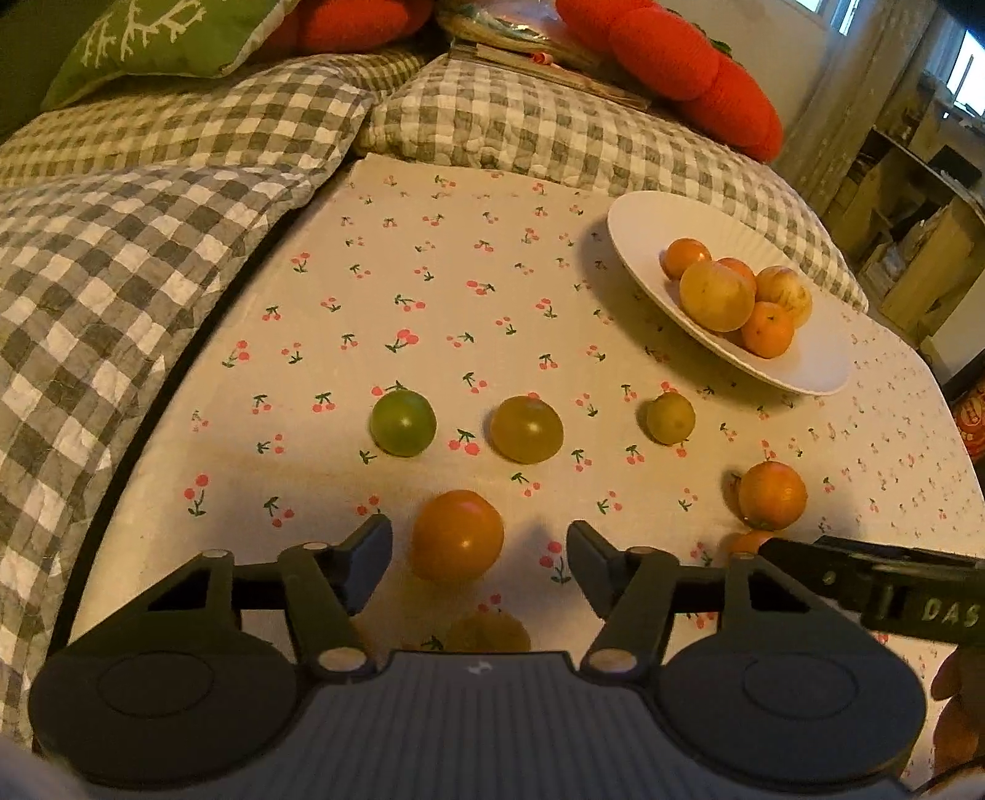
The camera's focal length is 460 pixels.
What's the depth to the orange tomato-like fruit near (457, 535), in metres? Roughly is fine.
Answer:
0.15 m.
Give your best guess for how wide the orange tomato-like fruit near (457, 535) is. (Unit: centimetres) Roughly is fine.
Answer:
3 cm.
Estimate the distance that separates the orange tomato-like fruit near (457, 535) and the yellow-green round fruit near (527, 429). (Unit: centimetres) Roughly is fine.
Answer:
6 cm.
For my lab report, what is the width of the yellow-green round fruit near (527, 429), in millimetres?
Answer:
32 mm.
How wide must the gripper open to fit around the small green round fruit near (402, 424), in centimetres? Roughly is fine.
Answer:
3 cm.
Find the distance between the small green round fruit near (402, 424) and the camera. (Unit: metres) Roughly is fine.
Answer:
0.18 m.
